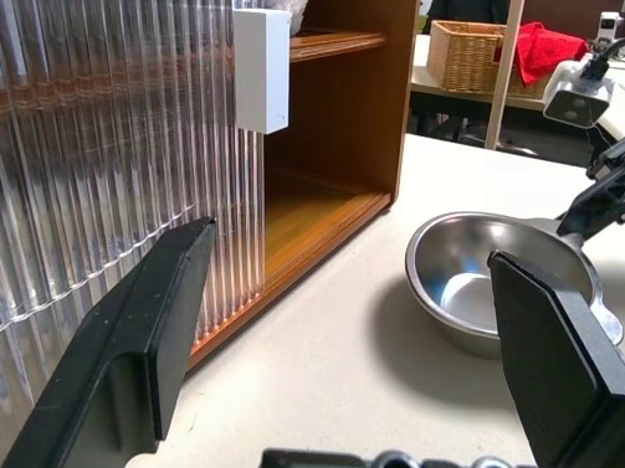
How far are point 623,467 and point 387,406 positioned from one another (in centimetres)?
21.2

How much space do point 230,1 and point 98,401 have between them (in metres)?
0.206

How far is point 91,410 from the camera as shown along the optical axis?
0.212 ft

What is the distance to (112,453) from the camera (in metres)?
0.072

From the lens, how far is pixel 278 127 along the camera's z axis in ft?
0.829

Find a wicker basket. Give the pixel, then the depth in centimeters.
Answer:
(475,55), 104.6 centimeters

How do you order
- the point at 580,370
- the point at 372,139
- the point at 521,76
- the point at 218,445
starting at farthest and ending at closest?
the point at 521,76
the point at 372,139
the point at 218,445
the point at 580,370

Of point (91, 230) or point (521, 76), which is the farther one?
point (521, 76)

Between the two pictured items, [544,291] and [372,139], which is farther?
[372,139]

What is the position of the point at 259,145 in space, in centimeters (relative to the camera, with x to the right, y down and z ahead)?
(-3.0, -4.9, 27.4)

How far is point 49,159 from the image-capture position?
0.575 feet

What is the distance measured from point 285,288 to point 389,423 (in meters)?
0.120

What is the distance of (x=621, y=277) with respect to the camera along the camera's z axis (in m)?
0.382

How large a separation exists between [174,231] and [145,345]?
3.1 centimetres

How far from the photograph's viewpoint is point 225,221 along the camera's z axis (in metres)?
0.269

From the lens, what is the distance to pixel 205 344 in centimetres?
28.1

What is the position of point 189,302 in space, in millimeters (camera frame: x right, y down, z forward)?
(-22, 12, 88)

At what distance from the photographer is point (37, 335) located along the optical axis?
193 millimetres
